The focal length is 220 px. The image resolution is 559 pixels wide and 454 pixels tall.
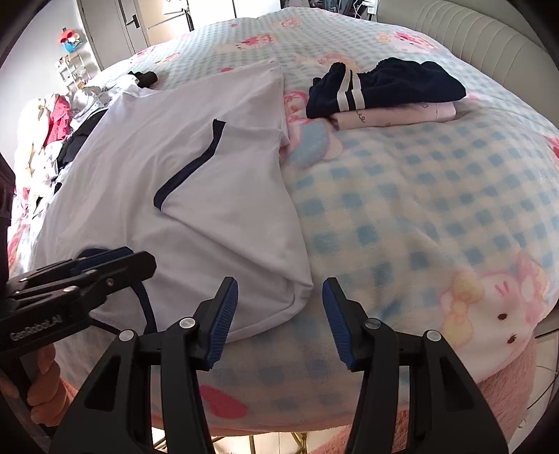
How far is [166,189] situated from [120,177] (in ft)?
0.306

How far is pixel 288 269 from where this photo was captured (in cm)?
13.0

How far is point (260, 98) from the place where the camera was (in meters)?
0.243

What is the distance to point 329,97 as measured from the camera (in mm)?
221

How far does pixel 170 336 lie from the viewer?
0.216ft

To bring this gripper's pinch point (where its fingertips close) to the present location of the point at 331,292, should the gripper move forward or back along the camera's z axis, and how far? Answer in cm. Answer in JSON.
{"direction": "back", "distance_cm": 3.1}

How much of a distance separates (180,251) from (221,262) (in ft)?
0.121

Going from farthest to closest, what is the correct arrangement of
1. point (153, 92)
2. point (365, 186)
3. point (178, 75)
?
point (178, 75), point (153, 92), point (365, 186)

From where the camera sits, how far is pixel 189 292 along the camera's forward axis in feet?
0.440

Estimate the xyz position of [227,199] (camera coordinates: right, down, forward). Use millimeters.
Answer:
(-38, -21, 160)

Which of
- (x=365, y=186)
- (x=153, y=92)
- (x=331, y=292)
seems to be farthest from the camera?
(x=153, y=92)

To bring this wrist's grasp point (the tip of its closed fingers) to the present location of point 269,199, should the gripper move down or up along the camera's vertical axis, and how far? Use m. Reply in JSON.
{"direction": "up", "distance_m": 0.057}

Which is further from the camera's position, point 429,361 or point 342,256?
point 342,256

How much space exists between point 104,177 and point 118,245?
12.5 cm

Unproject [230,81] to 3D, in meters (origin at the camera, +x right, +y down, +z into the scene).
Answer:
(-0.083, -0.261, 0.313)

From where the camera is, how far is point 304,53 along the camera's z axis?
1.359ft

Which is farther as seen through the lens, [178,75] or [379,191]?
[178,75]

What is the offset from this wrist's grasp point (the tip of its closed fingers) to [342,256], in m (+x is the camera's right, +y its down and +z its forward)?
(0.040, -0.018, 0.001)

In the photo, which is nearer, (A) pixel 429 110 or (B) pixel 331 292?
(B) pixel 331 292

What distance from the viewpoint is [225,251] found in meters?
0.144

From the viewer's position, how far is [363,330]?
7.0 centimetres

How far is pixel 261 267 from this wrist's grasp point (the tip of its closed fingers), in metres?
0.017

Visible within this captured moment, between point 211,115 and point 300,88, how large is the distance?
0.152 meters

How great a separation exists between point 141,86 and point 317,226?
59.0 cm

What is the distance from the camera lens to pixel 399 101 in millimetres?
188

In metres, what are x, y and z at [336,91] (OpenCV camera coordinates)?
(0.076, -0.175, 0.230)

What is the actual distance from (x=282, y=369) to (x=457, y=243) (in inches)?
6.04
